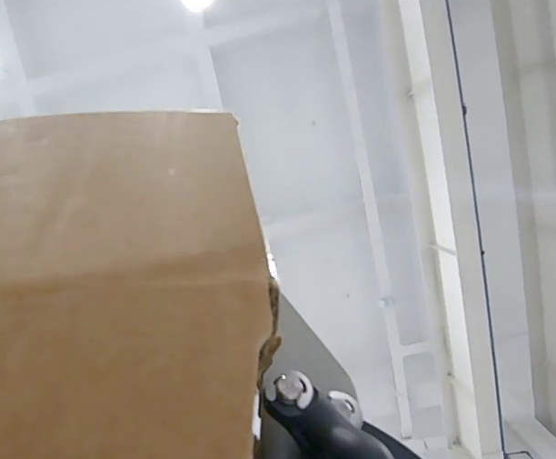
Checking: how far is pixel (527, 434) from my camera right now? 427.6 centimetres
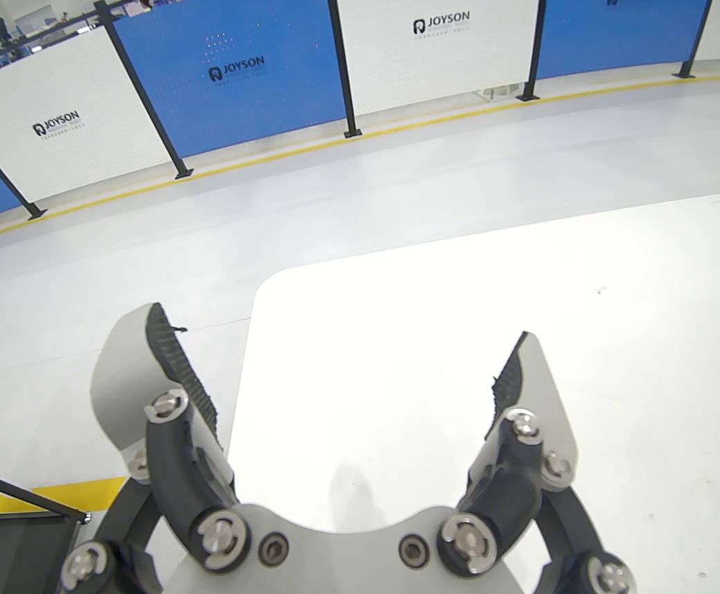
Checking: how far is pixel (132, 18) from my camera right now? 211.2 centimetres
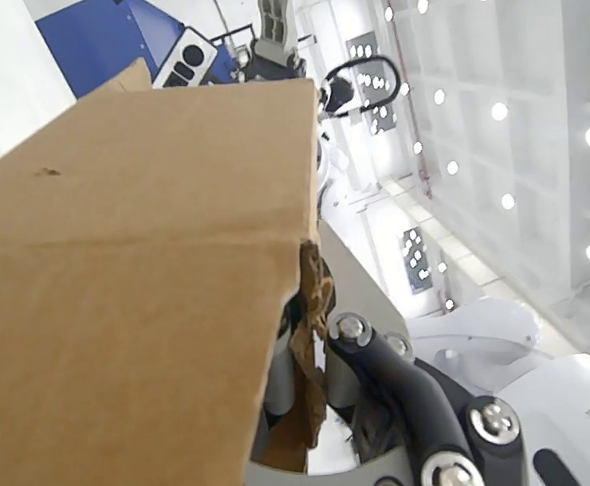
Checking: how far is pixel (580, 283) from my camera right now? 598.1 centimetres
